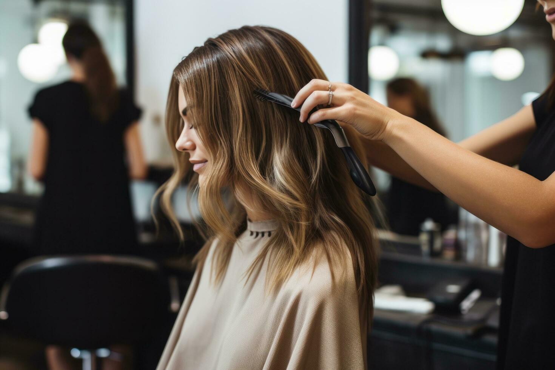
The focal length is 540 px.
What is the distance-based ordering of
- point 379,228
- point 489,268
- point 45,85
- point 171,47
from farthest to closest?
point 45,85 > point 171,47 > point 379,228 > point 489,268

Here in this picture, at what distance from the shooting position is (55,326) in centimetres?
194

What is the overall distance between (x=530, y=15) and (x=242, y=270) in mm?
1431

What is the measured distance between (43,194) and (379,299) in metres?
1.66

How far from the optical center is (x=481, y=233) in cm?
200

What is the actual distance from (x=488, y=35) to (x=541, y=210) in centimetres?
135

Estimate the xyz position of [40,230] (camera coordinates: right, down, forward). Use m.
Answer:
(-1.15, 0.22, 2.61)

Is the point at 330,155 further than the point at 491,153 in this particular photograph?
No

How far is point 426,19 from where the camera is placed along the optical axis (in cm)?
214

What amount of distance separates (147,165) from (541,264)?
8.12 feet

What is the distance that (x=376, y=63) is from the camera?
7.28 ft

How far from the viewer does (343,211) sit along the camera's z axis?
1121 mm

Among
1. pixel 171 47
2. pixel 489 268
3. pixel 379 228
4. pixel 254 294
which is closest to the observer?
pixel 254 294

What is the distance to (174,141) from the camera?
4.26ft

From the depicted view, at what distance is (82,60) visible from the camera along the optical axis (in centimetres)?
250

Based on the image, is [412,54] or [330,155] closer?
[330,155]

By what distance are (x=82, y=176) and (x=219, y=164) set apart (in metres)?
1.66

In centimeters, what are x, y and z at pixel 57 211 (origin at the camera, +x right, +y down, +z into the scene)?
(-104, 12, 255)

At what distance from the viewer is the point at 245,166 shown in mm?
1058

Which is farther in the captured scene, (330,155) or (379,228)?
(379,228)

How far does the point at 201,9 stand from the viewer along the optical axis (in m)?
2.83

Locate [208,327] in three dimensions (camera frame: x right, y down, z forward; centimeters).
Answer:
(-15, 31, 119)

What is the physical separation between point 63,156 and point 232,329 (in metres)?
1.74
